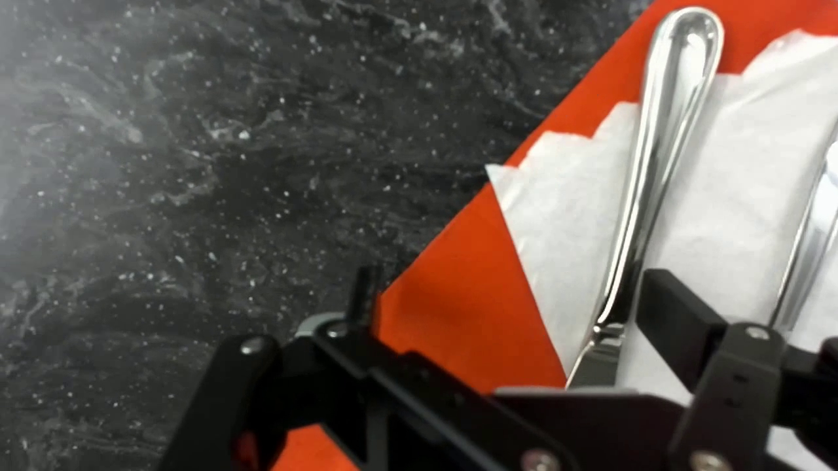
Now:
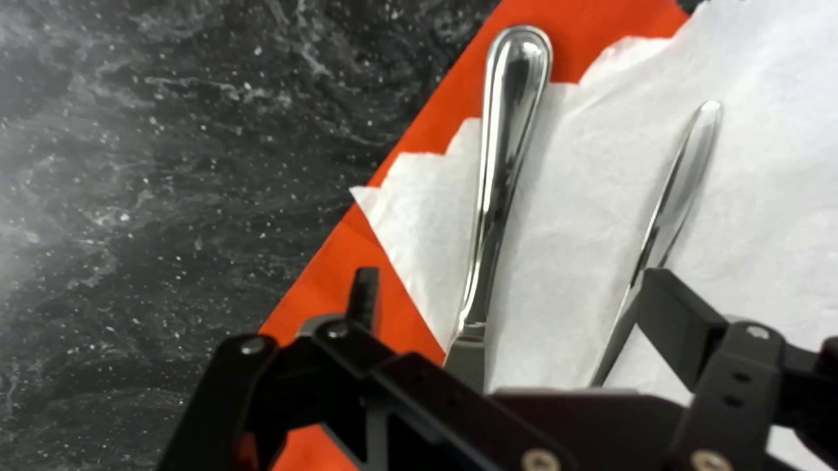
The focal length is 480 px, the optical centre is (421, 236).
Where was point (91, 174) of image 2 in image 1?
[226, 80]
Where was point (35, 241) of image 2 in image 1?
[135, 140]
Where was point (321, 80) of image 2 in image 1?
[500, 38]
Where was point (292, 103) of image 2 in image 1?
[463, 53]
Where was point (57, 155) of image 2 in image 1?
[197, 52]
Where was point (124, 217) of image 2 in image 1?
[244, 135]
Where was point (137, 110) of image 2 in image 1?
[300, 25]
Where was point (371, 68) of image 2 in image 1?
[554, 36]
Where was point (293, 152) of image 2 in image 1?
[448, 104]
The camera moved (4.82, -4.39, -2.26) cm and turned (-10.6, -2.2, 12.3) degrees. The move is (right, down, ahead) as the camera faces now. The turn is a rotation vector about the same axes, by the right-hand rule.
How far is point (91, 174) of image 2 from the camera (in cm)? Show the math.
Match in image 1: (226, 80)
Lens distortion: small
With the camera's turn undone = (226, 80) rotated by (10.6, 2.2, -12.3) degrees = (194, 26)
Shift in y = 26 - 174 = -148 px
Pixels from centre = 26 - 236 = -210 px
Depth = (focal length * move down - pixels from centre * move ahead) / shift = (480 * (-4.39) - (-210) * (-2.26)) / (-148) = (-2107.2 - 474.6) / (-148) = -2581.8 / (-148) = 17.4 cm
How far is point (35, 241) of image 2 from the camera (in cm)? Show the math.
Match in image 1: (135, 140)
Lens distortion: small
With the camera's turn undone = (135, 140) rotated by (10.6, 2.2, -12.3) degrees = (124, 111)
Shift in y = 111 - 241 = -130 px
Pixels from centre = 111 - 236 = -125 px
Depth = (focal length * move down - pixels from centre * move ahead) / shift = (480 * (-4.39) - (-125) * (-2.26)) / (-130) = (-2107.2 - 282.5) / (-130) = -2389.7 / (-130) = 18.4 cm
